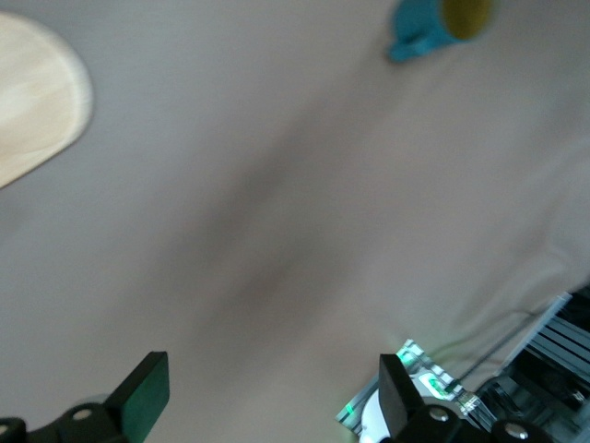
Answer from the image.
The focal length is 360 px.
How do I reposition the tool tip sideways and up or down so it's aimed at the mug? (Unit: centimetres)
15.9 centimeters to the right; 27.0 centimeters up
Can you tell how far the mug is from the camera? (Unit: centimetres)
40.7 centimeters
